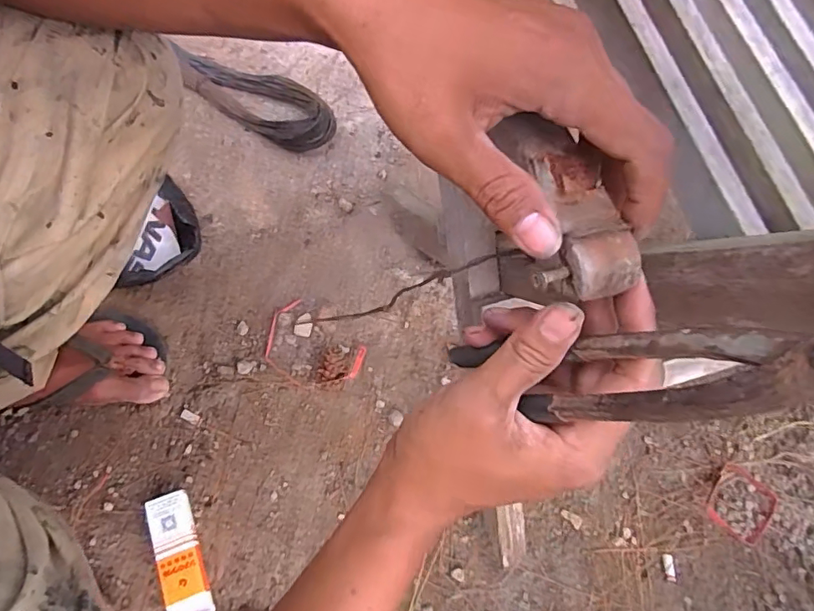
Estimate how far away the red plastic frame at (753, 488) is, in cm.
58.6
